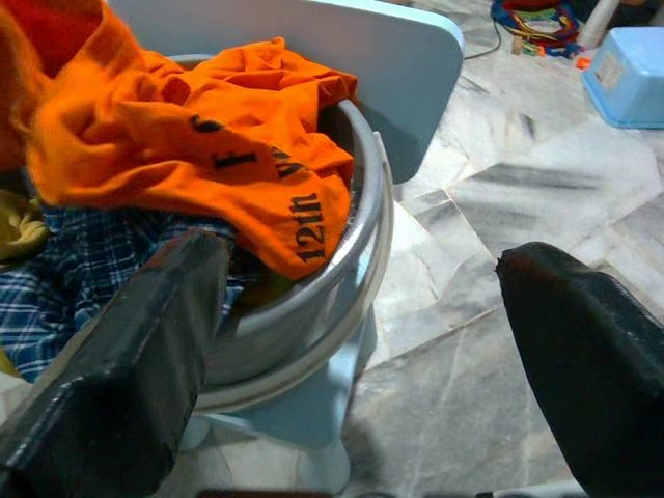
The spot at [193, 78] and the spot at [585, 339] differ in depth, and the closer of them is the spot at [585, 339].
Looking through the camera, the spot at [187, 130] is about 24 cm away.
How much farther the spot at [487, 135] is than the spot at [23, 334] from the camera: 102 cm.
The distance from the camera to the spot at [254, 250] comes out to 25 cm.
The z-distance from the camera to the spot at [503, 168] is 117 cm.
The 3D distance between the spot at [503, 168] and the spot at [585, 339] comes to 121 cm.
